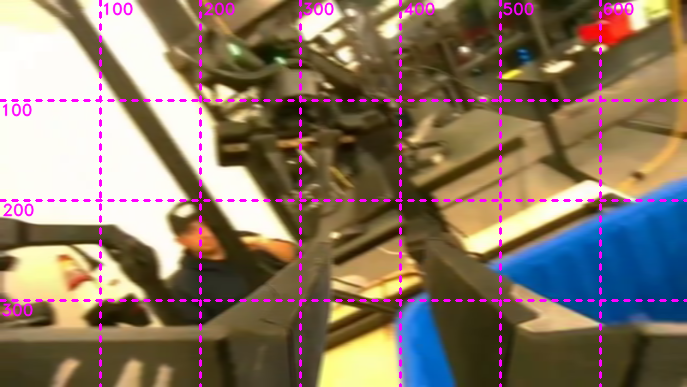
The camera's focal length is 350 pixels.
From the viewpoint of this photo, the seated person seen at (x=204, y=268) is 164 centimetres away.
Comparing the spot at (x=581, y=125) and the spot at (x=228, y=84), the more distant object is the spot at (x=581, y=125).
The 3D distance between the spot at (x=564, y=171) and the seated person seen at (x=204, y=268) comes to 257 centimetres.
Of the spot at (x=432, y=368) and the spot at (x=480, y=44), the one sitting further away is the spot at (x=480, y=44).
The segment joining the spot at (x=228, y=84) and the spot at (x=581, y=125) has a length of 347 centimetres.
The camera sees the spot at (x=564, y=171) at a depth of 264 centimetres.
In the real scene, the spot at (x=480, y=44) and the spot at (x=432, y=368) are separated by 379 centimetres, point to point.
